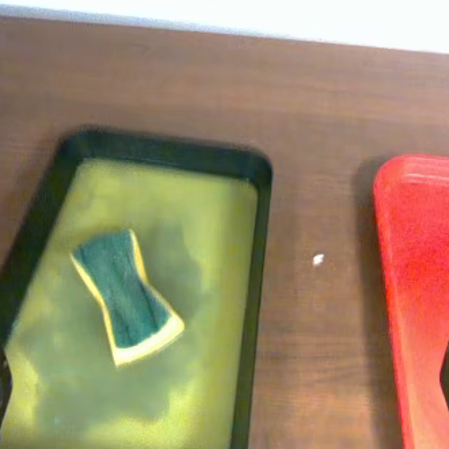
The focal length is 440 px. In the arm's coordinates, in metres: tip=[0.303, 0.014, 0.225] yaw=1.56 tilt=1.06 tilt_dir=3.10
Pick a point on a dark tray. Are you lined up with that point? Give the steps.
Dark tray: pixel (99, 143)
Going straight down, the gripper lands: below the image
Gap right in the image ~ -0.108 m
Gap up in the image ~ 0.253 m
Image right, in the arm's axes = (cos(yaw), sin(yaw)) = (cos(1.56), sin(1.56)) = (0.011, 1.000)
Image up, in the arm's axes = (-sin(yaw), cos(yaw)) = (-1.000, 0.011)
Move = gap right * image right + gap up * image up = -0.108 * (0.011, 1.000) + 0.253 * (-1.000, 0.011) = (-0.254, -0.105) m
Target = tip + move = (0.303, 0.014) + (-0.254, -0.105) = (0.049, -0.091) m
Length of the move = sqrt((-0.254)**2 + (-0.105)**2) = 0.275 m
Lined up (within 0.02 m)? 0.275 >= 0.02, so no
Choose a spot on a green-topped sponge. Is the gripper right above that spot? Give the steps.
Green-topped sponge: pixel (144, 326)
Going straight down, the gripper lands: below the image
Gap right in the image ~ -0.046 m
Gap up in the image ~ 0.078 m
Image right, in the arm's axes = (cos(yaw), sin(yaw)) = (cos(1.56), sin(1.56)) = (0.011, 1.000)
Image up, in the arm's axes = (-sin(yaw), cos(yaw)) = (-1.000, 0.011)
Move = gap right * image right + gap up * image up = -0.046 * (0.011, 1.000) + 0.078 * (-1.000, 0.011) = (-0.079, -0.045) m
Target = tip + move = (0.303, 0.014) + (-0.079, -0.045) = (0.224, -0.031) m
Length of the move = sqrt((-0.079)**2 + (-0.045)**2) = 0.091 m
Lined up (within 0.02 m)? 0.091 >= 0.02, so no
